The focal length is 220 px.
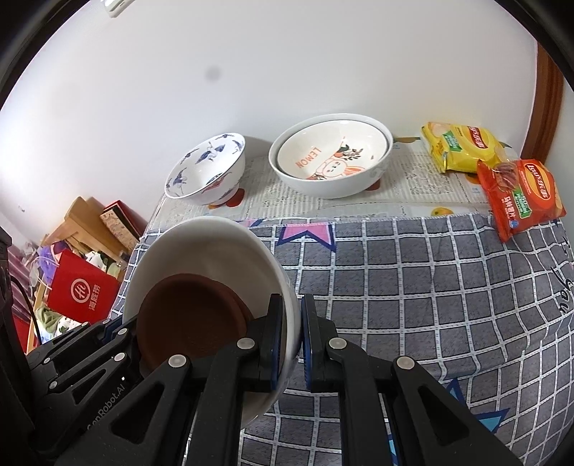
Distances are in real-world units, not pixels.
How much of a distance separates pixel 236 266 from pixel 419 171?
0.337 metres

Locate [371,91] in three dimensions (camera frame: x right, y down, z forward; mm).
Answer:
(146, -280, 314)

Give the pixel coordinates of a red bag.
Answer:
[83,294]

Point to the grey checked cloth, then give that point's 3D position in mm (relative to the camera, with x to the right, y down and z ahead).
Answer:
(431, 280), at (166, 43, 224)

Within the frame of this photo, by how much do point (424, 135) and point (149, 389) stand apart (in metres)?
0.464

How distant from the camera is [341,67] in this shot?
0.284 metres

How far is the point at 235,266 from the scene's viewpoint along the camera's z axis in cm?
13.5

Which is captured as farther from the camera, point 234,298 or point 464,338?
point 464,338

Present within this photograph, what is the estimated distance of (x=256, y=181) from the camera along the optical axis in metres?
0.422

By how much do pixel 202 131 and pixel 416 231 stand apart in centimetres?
45.7

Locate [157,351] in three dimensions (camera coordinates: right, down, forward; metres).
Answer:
(-0.076, 0.061, 0.099)

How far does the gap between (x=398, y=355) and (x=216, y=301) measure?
0.635 ft

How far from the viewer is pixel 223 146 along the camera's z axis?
42.5cm

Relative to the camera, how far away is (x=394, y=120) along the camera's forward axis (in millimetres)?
356

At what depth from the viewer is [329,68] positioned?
28.9 centimetres

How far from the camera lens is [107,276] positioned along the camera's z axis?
625 mm

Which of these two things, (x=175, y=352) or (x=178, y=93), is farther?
(x=178, y=93)

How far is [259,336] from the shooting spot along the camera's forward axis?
0.276 feet

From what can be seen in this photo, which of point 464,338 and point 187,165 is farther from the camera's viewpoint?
point 187,165

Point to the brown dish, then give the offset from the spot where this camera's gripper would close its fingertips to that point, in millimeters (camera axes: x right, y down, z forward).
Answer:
(190, 315), offset (-60, 5, -15)
